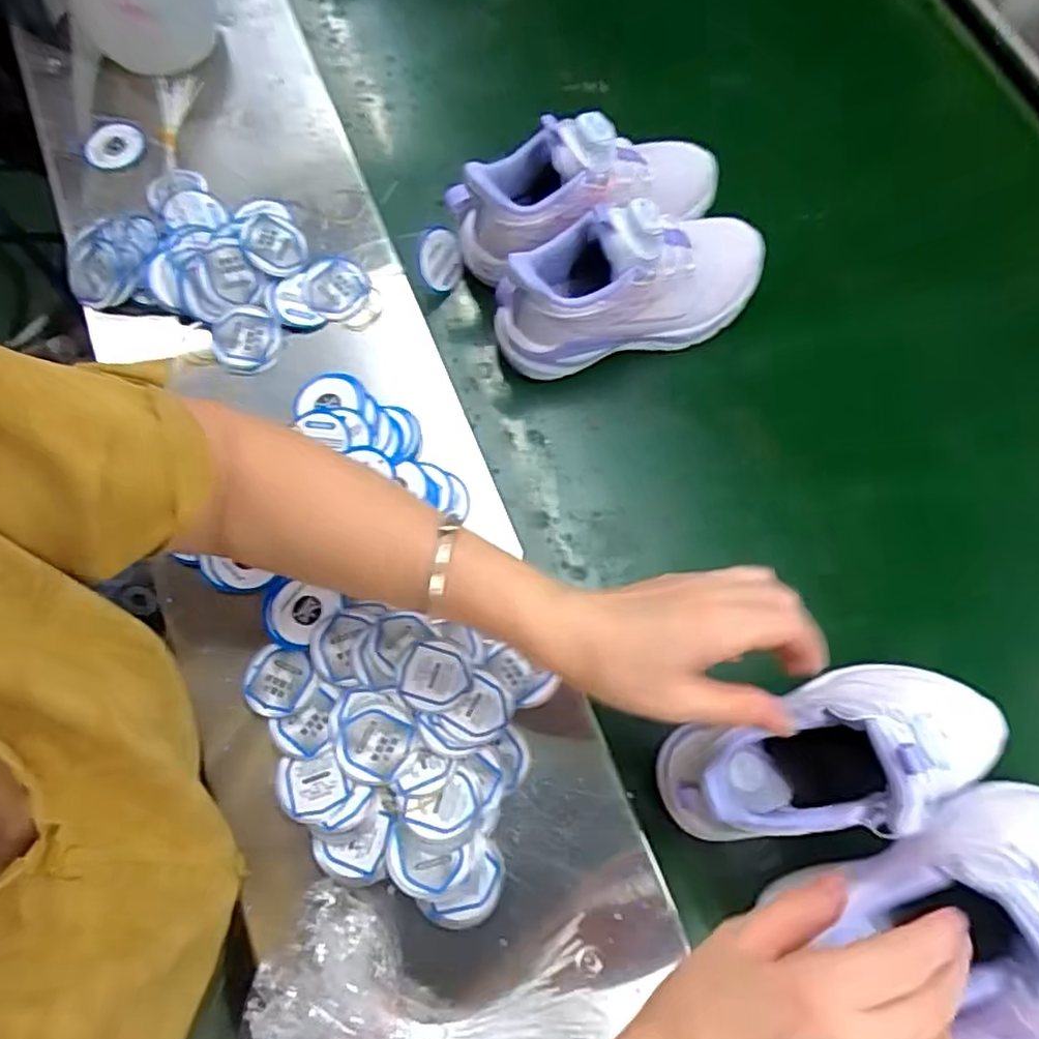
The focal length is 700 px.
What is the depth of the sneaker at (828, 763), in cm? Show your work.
Edge pixels: (657, 754), (1005, 749)
True span across the view ≈ 19.2 cm
Apparent span = √((1005 − 657)² + (754 − 749)²) = 348 px
Depth = focal length × true span ÷ apparent span = 700 × 19.2 ÷ 348 = 38.6 cm
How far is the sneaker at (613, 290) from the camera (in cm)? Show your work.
Edge pixels: (493, 317), (765, 253)
True span across the view ≈ 20.3 cm
Apparent span = √((765 − 493)² + (317 − 253)²) = 279 px
Depth = focal length × true span ÷ apparent span = 700 × 20.3 ÷ 279 = 50.9 cm
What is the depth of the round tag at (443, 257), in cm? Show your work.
Edge pixels: (435, 227), (446, 295)
True span across the view ≈ 5.4 cm
Apparent span = √((446 − 435)² + (295 − 227)²) = 69 px
Depth = focal length × true span ÷ apparent span = 700 × 5.4 ÷ 69 = 54.8 cm
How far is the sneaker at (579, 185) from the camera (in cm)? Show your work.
Edge pixels: (418, 261), (716, 159)
True span across the view ≈ 23.5 cm
Apparent span = √((716 − 418)² + (261 − 159)²) = 315 px
Depth = focal length × true span ÷ apparent span = 700 × 23.5 ÷ 315 = 52.2 cm
